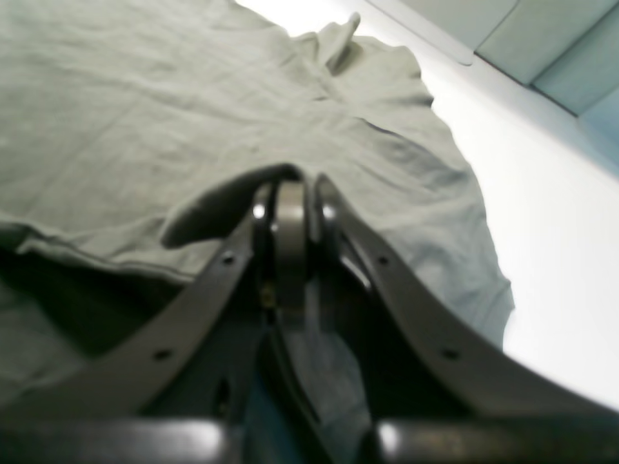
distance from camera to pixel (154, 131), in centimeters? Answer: 24.3 centimeters.
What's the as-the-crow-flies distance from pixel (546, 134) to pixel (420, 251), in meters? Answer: 0.369 meters.
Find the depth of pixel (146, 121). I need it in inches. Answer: 9.6 inches.
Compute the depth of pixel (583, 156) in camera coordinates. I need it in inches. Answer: 21.1 inches.
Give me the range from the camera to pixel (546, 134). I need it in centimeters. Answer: 51.3 centimeters.
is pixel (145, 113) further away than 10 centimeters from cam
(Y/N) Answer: Y.
